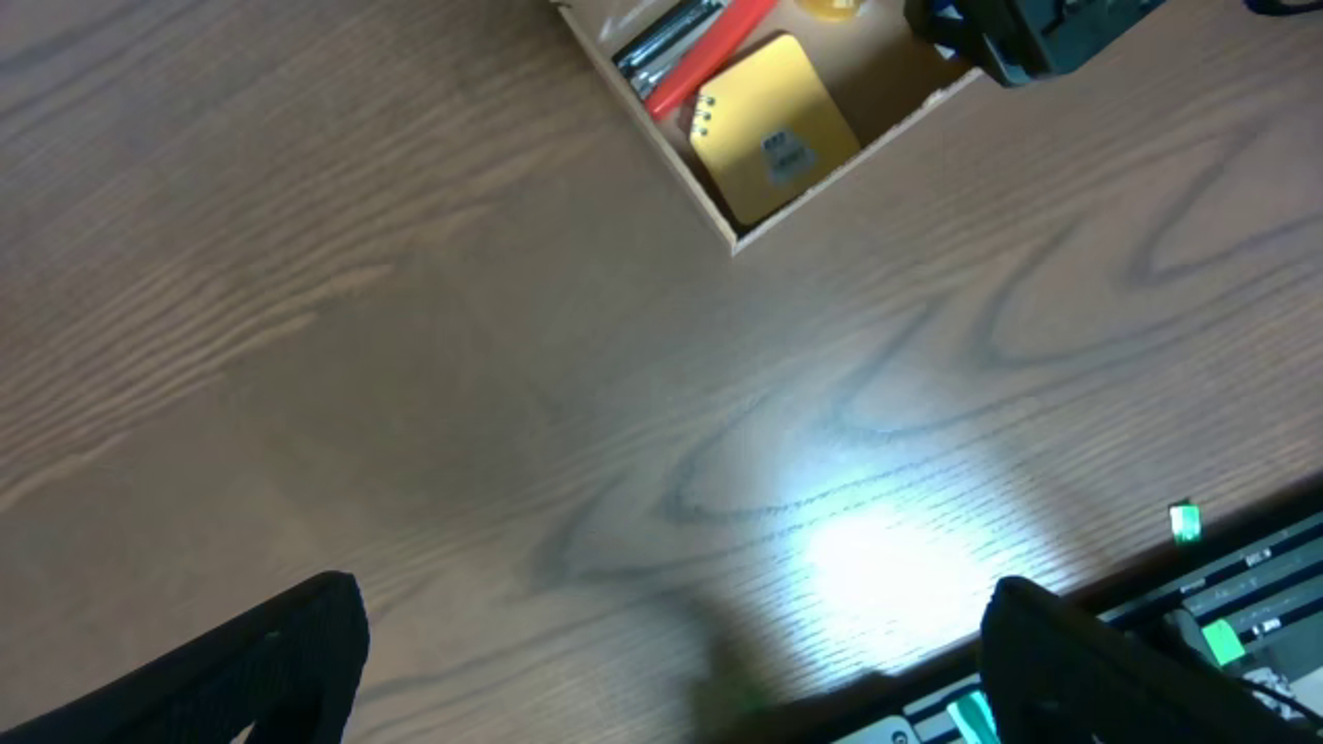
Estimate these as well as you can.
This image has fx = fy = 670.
In camera terms, the target is the box near (889,75): what left/right, up/down and forward/back move should the yellow notepad near (774,141) make to get there?
Answer:
Right 6.6 cm, up 3.9 cm, forward 0.2 cm
Given a 20 cm finger opening, is the yellow notepad too wide?
Answer:
No
